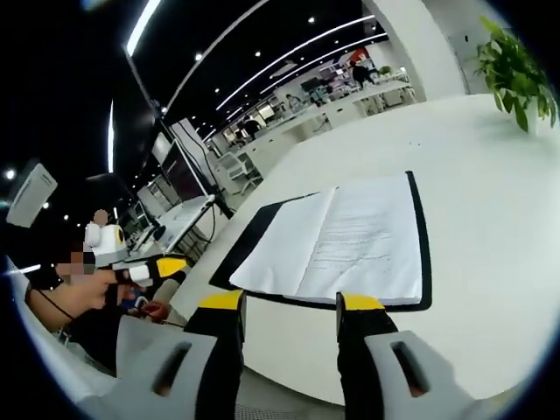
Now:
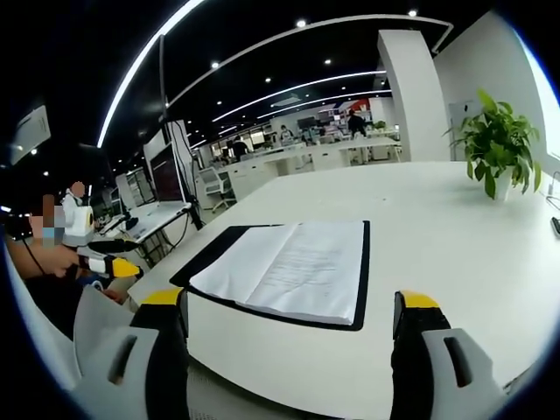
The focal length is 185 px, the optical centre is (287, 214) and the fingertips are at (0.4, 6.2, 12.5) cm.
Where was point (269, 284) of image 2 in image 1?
[318, 268]
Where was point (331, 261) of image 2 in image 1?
[382, 226]
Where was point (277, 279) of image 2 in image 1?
[327, 260]
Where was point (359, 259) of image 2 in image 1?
[413, 220]
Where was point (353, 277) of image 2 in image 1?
[412, 243]
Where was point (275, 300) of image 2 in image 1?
[329, 286]
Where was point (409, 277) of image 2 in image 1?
[470, 232]
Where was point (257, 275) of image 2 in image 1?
[303, 258]
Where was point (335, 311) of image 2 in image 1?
[401, 289]
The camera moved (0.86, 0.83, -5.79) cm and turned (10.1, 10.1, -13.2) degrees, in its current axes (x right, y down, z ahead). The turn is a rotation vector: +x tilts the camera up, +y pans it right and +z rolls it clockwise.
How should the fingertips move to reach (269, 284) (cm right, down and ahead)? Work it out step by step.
In image 1: (318, 268)
Lens distortion: too large to triangulate
Depth by eye ≈ 33.2 cm
Right of the camera ≈ -3.5 cm
Down from the camera ≈ 13.4 cm
Offset = (right, down, depth) − fingertips = (-3.5, 13.4, 33.2) − (0.4, 6.2, 12.5) = (-3.9, 7.2, 20.7) cm
Would closing now pinch that exact spot? no
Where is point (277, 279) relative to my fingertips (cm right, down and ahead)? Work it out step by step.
In image 1: (327, 260)
Lens distortion: too large to triangulate
Depth by eye ≈ 34.0 cm
Right of the camera ≈ -1.9 cm
Down from the camera ≈ 12.6 cm
Offset = (right, down, depth) − fingertips = (-1.9, 12.6, 34.0) − (0.4, 6.2, 12.5) = (-2.3, 6.4, 21.5) cm
Would closing now pinch that exact spot? no
